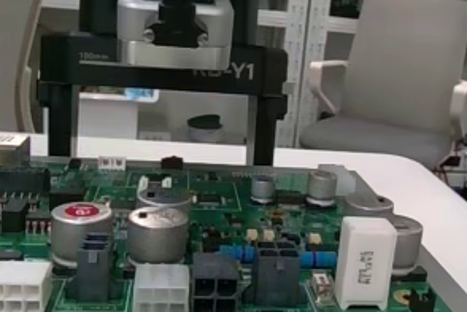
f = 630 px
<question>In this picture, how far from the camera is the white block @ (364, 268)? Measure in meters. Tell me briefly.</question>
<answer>The range from the camera to the white block @ (364, 268) is 0.175 m.</answer>
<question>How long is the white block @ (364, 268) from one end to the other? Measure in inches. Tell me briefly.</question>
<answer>Measured end to end, the white block @ (364, 268) is approximately 1.0 in.</answer>
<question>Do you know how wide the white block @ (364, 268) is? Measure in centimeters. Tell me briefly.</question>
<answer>The real width of the white block @ (364, 268) is roughly 1.5 cm.</answer>
